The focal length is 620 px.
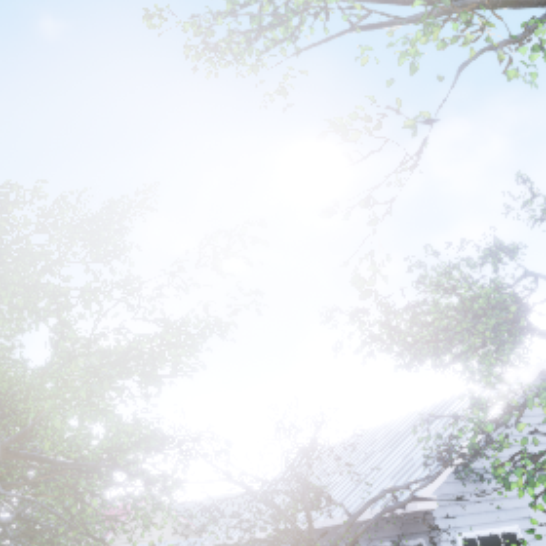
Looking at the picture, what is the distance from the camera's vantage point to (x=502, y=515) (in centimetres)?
1663

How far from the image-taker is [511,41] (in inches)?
338

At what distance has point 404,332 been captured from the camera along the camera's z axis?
1235 centimetres

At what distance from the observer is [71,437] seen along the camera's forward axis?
1268 cm

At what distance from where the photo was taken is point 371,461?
2141 centimetres

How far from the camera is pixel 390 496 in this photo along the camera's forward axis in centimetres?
1670
